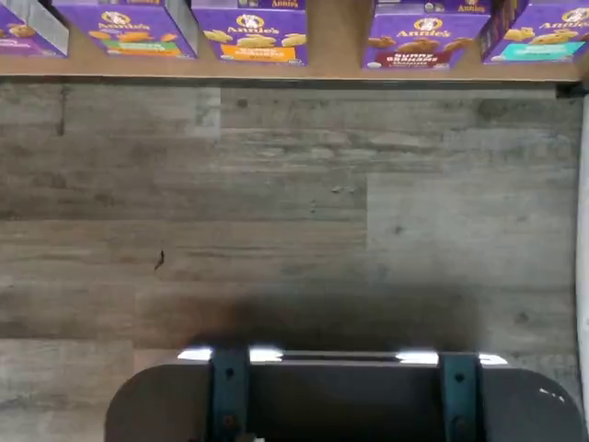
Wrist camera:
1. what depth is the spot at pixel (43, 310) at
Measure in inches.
36.9
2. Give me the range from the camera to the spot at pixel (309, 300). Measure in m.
0.927
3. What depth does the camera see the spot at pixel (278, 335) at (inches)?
36.5
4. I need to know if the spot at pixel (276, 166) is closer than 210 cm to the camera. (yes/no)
Yes.
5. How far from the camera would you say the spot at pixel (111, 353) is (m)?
0.932
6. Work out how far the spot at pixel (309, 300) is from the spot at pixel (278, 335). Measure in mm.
78
